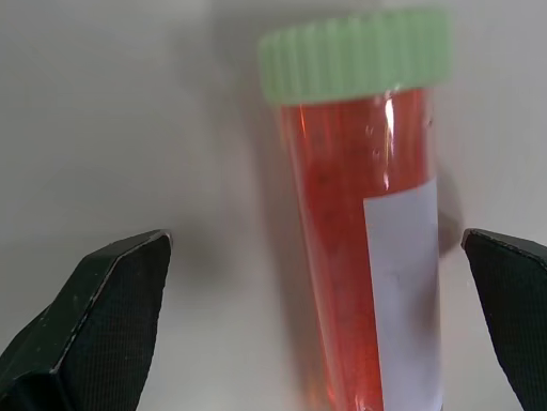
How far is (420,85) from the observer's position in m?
0.077

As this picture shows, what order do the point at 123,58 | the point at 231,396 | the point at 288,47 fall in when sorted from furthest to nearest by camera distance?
the point at 231,396
the point at 123,58
the point at 288,47

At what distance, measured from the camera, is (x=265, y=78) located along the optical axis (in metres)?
0.078

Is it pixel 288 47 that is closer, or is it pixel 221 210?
pixel 288 47

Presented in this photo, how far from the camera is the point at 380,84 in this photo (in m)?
0.072

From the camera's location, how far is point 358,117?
72mm

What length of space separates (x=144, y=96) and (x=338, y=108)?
4.5 centimetres

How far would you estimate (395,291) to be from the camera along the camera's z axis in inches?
3.26

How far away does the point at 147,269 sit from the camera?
3.36 inches

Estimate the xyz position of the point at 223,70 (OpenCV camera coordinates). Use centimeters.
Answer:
(-1.1, -2.9, 9.2)

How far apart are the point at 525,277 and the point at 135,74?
0.087 m

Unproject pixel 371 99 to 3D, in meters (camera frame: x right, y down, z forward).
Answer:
(0.017, -0.018, 0.072)

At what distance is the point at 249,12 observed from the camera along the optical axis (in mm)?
88

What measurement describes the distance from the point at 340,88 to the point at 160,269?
53 millimetres

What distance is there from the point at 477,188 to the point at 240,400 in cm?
8.6

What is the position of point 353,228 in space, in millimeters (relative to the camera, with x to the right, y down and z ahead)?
(15, 4, 79)

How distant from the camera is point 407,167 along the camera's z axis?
7.9 cm

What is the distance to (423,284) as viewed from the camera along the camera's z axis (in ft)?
0.279

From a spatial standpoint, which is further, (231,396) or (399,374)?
(231,396)

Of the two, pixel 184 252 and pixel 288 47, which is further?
pixel 184 252

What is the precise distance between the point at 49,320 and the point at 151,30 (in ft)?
0.198

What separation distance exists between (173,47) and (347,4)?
0.038 metres

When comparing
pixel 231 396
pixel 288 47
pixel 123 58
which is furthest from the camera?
pixel 231 396
